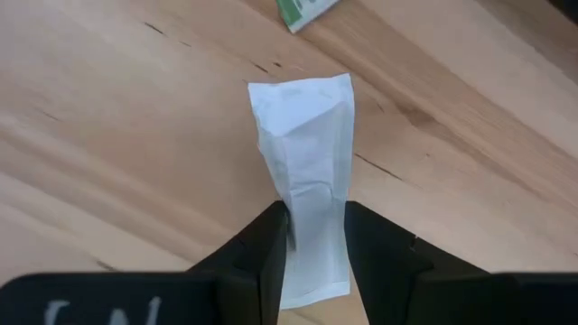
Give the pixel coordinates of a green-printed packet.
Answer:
[307,11]

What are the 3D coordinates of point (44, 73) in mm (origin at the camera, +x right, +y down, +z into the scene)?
(-96, -36, 112)

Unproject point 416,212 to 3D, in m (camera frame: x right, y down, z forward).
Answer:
(0.058, 0.022, 0.134)

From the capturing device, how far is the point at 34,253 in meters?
0.134

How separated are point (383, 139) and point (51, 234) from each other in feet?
0.507

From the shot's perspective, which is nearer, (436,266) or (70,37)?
(436,266)

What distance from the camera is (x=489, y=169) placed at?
12.9 cm

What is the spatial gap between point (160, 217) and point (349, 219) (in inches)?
3.40

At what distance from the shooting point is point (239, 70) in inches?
4.51

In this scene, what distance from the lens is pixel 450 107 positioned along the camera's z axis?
0.121 m

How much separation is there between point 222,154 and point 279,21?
0.190 ft

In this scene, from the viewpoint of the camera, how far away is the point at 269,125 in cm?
10.2

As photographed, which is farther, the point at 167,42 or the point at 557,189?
the point at 557,189

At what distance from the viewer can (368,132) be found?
0.404 feet

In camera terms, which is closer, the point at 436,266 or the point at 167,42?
the point at 436,266

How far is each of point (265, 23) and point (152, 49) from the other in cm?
4.4

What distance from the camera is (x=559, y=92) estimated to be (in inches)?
4.75

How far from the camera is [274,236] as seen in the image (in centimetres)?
7.5

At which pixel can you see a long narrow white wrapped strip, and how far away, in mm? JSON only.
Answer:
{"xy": [305, 135], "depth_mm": 104}
